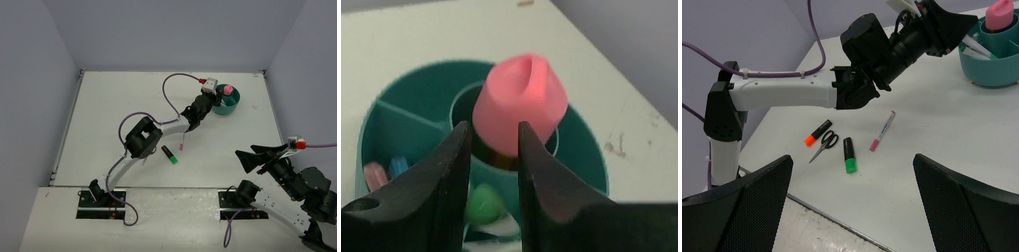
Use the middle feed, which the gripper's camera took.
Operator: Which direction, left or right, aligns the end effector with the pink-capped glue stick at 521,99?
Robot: right
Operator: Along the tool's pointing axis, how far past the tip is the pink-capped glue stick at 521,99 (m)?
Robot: 0.031 meters
